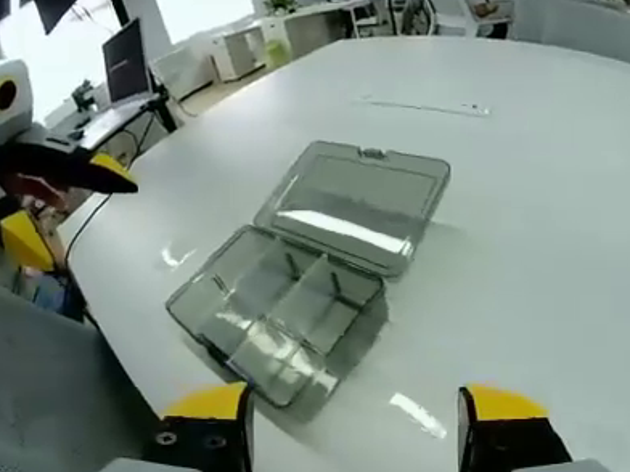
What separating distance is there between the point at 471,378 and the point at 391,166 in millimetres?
197

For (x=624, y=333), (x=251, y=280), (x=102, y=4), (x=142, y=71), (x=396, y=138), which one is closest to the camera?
(x=624, y=333)

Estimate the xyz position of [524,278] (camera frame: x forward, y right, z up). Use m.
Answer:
(0.248, 0.178, -0.037)

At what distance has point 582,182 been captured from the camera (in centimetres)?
30.3

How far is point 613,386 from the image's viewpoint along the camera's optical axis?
0.499ft

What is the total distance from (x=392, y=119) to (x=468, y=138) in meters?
0.143

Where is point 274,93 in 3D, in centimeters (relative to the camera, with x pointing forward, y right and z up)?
(82.4, -11.2, 37.0)

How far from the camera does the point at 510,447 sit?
0.059 m

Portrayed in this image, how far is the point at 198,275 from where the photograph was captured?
0.303m

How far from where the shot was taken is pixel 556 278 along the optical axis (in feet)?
0.770

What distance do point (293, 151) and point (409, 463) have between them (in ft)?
1.517

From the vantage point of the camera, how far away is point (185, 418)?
0.080 meters

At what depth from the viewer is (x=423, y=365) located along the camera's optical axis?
225mm

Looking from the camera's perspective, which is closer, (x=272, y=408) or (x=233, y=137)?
(x=272, y=408)

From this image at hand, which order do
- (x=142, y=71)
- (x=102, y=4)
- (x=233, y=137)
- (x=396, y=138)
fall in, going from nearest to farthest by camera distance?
1. (x=396, y=138)
2. (x=233, y=137)
3. (x=142, y=71)
4. (x=102, y=4)

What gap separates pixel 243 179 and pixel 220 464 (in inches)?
18.75

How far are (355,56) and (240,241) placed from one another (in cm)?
84.4

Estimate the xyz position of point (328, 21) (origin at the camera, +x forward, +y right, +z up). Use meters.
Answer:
(3.710, 0.120, 2.754)

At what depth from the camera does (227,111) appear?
2.709 ft

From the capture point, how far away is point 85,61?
10.168ft

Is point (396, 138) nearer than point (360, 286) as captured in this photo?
No

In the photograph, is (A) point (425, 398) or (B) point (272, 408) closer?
(A) point (425, 398)

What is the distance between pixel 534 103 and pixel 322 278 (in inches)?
19.65
